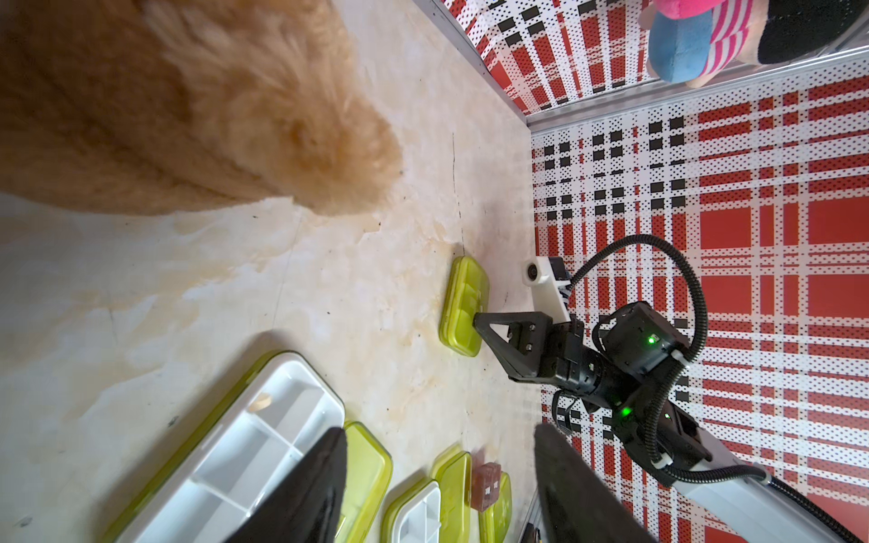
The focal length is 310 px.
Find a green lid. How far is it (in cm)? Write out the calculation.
Location: (466, 300)
Endpoints: (457, 351), (474, 259)
Span in the image = √((474 − 457)² + (351 − 259)²) = 94 px
Real span ≈ 9.7 cm
Depth = focal length × real span / span in the image = 310 × 9.7 / 94 = 32.0 cm
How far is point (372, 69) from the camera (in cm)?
24.1
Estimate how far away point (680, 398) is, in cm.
61.8
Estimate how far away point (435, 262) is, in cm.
31.5
